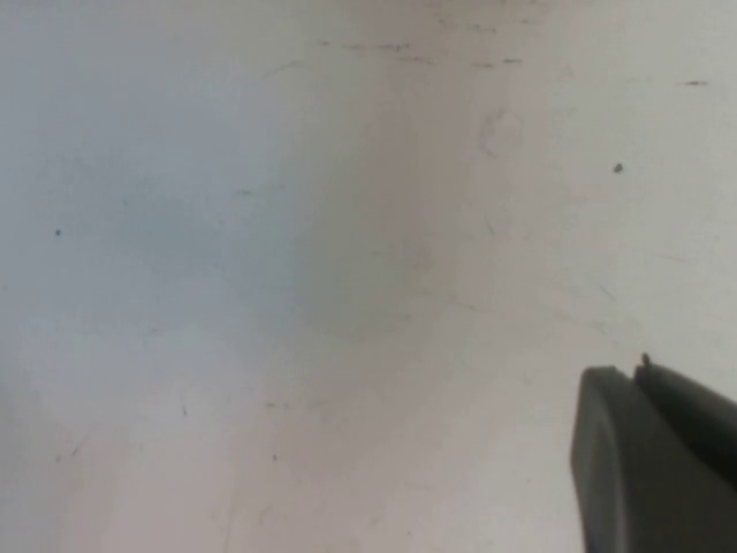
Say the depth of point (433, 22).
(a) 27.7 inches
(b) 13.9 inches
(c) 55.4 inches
b
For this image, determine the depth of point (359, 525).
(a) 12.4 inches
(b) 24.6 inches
a
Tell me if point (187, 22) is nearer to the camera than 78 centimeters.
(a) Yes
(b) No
a
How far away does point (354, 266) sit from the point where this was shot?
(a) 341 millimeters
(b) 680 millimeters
a
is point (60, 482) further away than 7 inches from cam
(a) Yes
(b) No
a
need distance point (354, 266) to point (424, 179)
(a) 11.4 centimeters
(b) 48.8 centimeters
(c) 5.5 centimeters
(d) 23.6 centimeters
c
